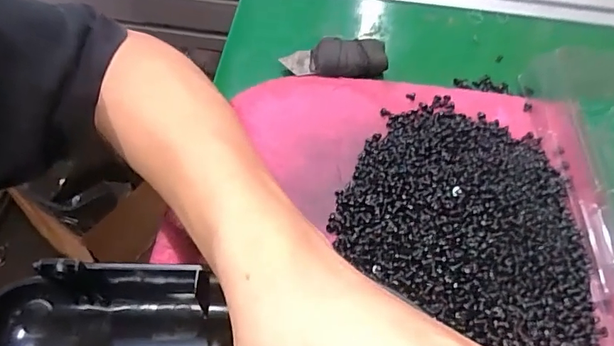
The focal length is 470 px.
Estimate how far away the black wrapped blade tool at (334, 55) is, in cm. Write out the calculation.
Opposite edges: (279, 59), (388, 63)
Actual span across the view: about 7.5 cm
Apparent span = sqrt((388 - 279)^2 + (63 - 59)^2) = 109 px
Distance from the camera = focal length * actual span / apparent span = 470 * 7.5 / 109 = 32.3 cm
